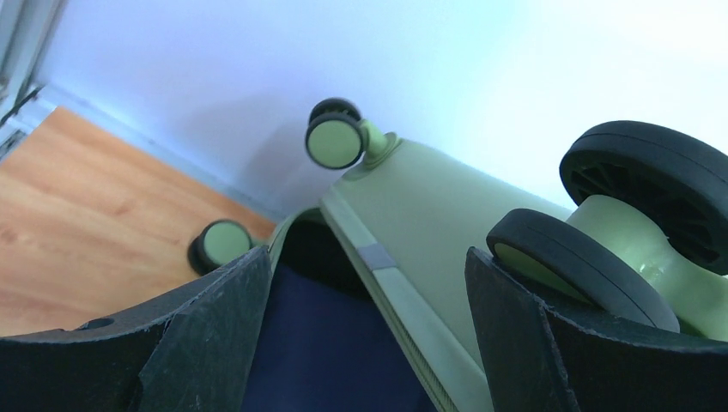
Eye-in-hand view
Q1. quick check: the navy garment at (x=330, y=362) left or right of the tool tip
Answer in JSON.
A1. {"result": "left"}

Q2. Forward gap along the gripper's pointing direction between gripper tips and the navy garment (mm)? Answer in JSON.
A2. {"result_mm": 21}

